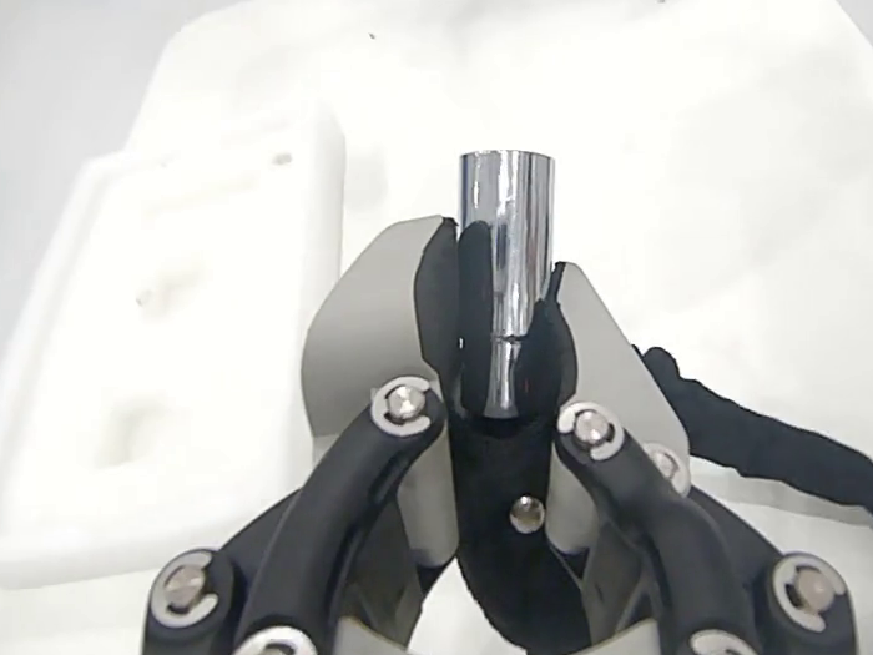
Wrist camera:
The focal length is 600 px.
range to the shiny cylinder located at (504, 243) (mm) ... 115
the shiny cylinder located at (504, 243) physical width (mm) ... 17
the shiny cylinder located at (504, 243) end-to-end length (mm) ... 53
